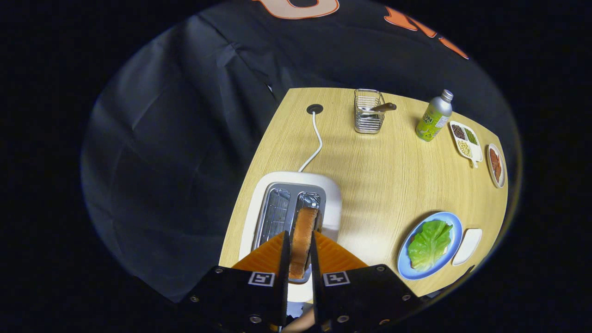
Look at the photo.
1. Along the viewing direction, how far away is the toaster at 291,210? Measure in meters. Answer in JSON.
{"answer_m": 0.197}
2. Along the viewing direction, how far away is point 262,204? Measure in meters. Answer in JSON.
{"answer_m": 0.213}
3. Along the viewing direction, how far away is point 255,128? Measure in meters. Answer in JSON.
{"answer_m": 0.866}
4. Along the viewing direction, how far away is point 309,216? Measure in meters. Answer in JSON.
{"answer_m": 0.137}
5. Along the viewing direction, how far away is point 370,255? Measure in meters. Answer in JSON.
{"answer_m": 0.263}
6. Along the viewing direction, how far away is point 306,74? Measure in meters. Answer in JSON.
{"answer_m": 0.623}
